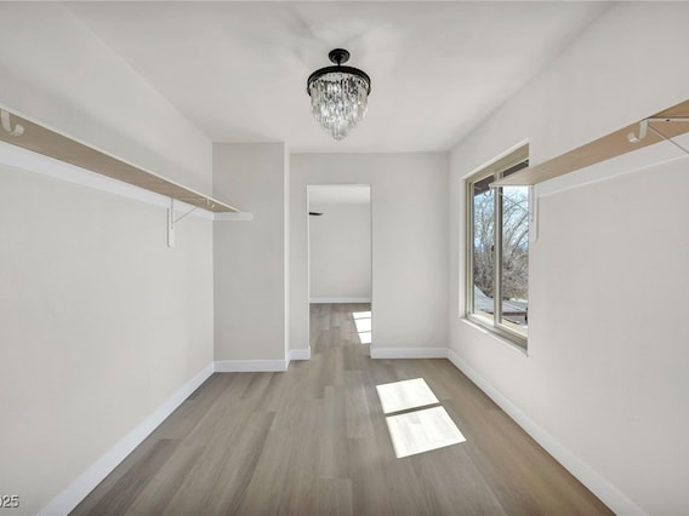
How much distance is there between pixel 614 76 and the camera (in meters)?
1.66

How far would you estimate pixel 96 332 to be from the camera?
71.4 inches

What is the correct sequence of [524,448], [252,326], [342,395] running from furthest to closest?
[252,326] > [342,395] > [524,448]

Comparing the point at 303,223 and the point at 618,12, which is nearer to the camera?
the point at 618,12

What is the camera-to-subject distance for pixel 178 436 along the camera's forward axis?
7.67 feet

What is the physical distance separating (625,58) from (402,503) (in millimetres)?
2436

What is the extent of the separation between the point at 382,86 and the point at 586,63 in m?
1.20

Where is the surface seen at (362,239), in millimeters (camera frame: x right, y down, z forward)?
(473, -518, 9191)

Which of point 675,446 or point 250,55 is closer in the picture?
point 675,446

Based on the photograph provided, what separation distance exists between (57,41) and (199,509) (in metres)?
2.42

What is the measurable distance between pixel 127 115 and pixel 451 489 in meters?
2.96

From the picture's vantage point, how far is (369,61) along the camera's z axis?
206 centimetres

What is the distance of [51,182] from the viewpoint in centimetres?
153

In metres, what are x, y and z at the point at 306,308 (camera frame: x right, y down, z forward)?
(-0.47, 0.62, 4.08)

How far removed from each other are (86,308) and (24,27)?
1.32 meters

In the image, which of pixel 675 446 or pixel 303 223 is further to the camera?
pixel 303 223

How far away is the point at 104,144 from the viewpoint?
1.90 metres

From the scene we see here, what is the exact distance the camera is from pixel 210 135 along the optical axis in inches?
134

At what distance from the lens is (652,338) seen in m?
1.47

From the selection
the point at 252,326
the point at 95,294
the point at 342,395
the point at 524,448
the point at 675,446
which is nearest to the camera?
the point at 675,446

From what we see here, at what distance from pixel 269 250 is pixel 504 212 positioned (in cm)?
237

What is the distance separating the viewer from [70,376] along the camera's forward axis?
1.64 meters

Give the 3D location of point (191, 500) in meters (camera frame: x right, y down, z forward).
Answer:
(-0.80, 1.27, 1.72)
